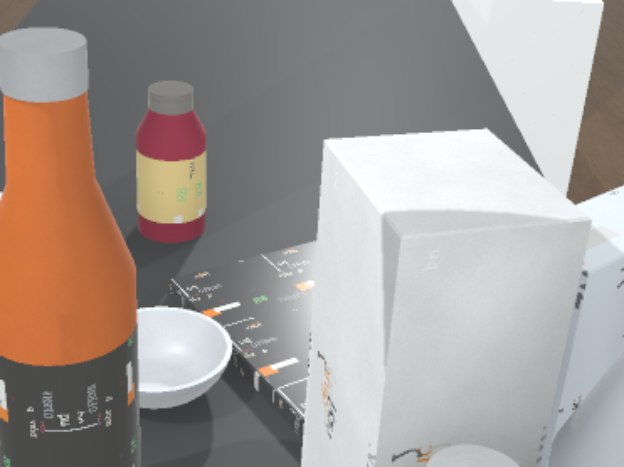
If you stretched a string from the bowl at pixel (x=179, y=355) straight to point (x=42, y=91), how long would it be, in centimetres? 26.0
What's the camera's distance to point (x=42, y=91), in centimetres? 34.3
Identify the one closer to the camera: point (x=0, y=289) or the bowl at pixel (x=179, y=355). point (x=0, y=289)
